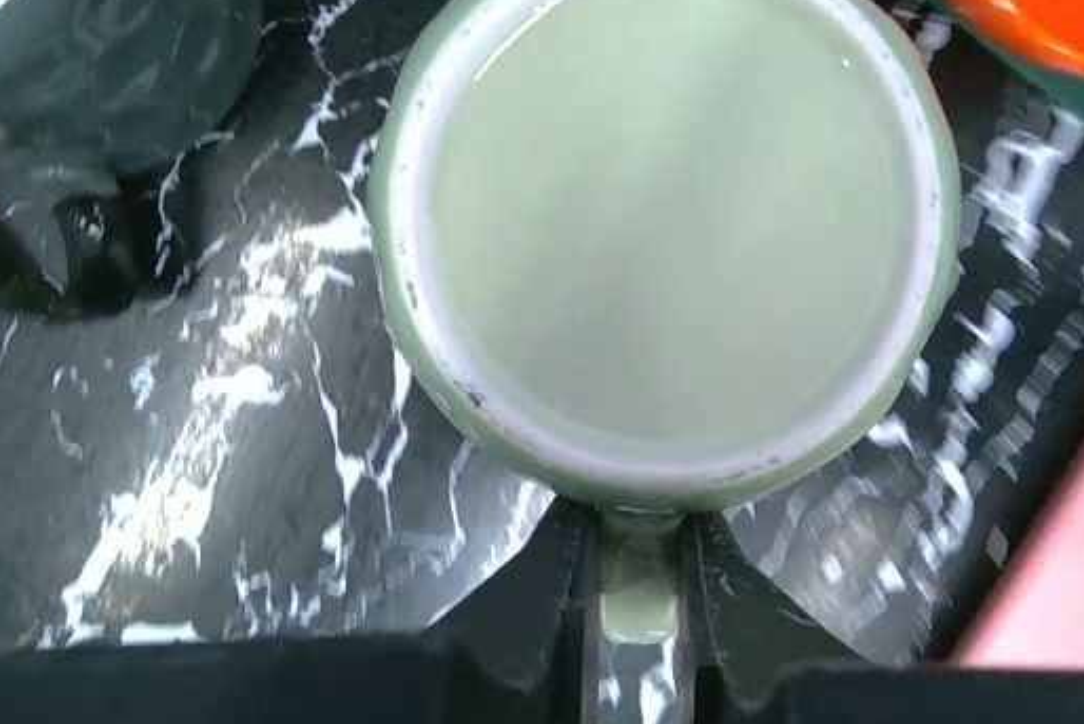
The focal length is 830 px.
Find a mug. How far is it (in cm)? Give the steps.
Pixel: (663, 201)
Edge pixels: (439, 14), (861, 436)
Apparent span = √((861 - 439)² + (436 - 14)²) = 597 px
Actual span ≈ 7.8 cm
Distance = focal length · actual span / apparent span = 830 · 7.8 / 597 = 10.8 cm
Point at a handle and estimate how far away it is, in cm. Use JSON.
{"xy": [72, 186], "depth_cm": 18.2}
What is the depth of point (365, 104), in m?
0.210
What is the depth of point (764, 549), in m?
0.257
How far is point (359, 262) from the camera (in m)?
0.217
